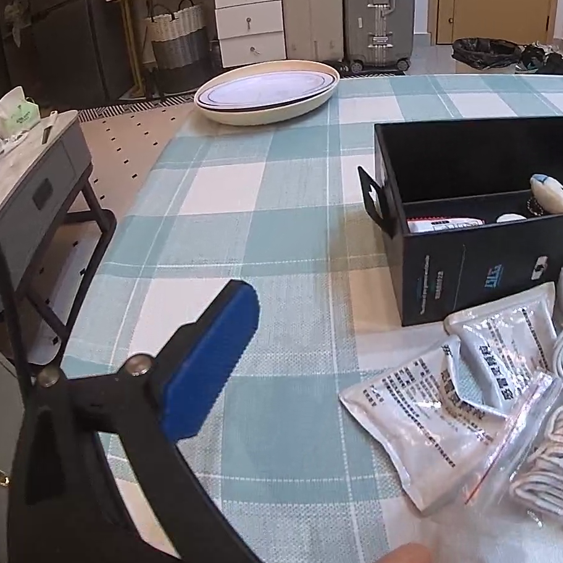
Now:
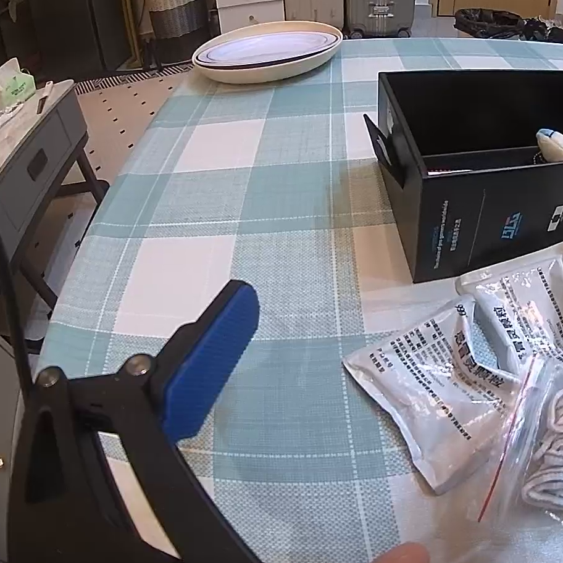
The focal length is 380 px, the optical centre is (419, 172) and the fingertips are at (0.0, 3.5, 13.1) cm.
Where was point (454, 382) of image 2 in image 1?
[441, 415]
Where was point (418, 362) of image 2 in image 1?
[408, 397]
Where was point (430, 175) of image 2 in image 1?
[414, 229]
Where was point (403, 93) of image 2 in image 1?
[395, 146]
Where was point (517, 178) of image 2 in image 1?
[498, 233]
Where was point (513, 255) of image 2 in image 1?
[499, 297]
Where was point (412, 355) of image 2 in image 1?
[402, 391]
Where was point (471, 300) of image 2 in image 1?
[457, 340]
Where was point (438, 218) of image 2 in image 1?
[421, 271]
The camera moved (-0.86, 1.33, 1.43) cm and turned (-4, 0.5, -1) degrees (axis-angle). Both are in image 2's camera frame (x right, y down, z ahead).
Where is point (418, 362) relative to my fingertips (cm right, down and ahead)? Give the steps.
Same point in image 1: (408, 397)
Lens distortion: too large to triangulate
Depth ≈ 15.7 cm
Right of the camera ≈ 0.0 cm
Down from the camera ≈ 8.6 cm
Offset = (right, down, depth) − fingertips = (0.0, 8.6, 15.7) − (0.0, 3.5, 13.1) = (0.0, 5.1, 2.6) cm
Would the fingertips close on that exact spot? no
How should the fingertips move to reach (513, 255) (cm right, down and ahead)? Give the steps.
Same point in image 1: (499, 297)
Lens distortion: small
Without the rotation = (499, 297) rotated by (4, -0.5, 1) degrees = (492, 269)
Disparity in x = 492 − 513 = -21 px
Pixels from centre = 492 − 419 = 73 px
Depth = (focal length × move right − pixels from centre × move ahead) ÷ disparity = (380 × (-0.86) − 73 × 1.43) ÷ (-21) = (-326.8 − 104.39) ÷ (-21) = -431.19 ÷ (-21) = 20.5 cm
Right of the camera ≈ 5.3 cm
Down from the camera ≈ 4.7 cm
Offset = (right, down, depth) − fingertips = (5.3, 4.7, 20.5) − (0.0, 3.5, 13.1) = (5.3, 1.2, 7.4) cm
Would the fingertips close on that exact spot? no
